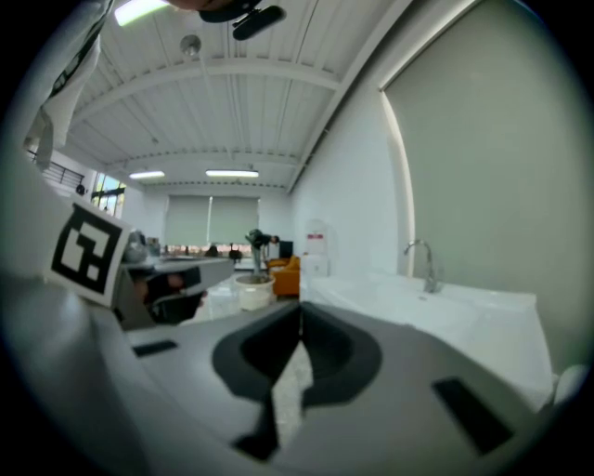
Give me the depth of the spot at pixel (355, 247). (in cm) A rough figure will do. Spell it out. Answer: one hundred twenty-three centimetres
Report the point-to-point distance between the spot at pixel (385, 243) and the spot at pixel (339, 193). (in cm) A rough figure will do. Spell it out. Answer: eighty-six centimetres
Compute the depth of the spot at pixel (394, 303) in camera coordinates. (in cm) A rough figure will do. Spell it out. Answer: fifty-six centimetres
